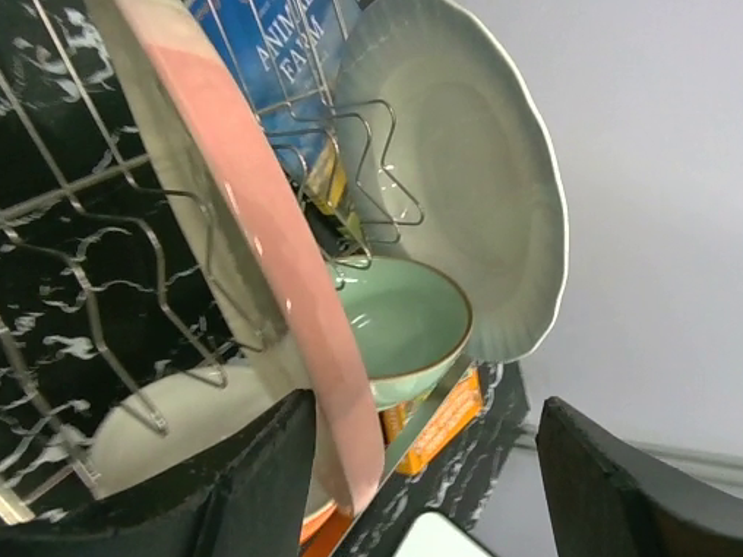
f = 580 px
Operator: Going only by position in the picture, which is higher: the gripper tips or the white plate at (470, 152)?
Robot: The white plate at (470, 152)
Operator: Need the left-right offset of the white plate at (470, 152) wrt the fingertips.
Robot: Right by 2.4 centimeters
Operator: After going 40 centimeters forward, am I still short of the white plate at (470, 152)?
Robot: No
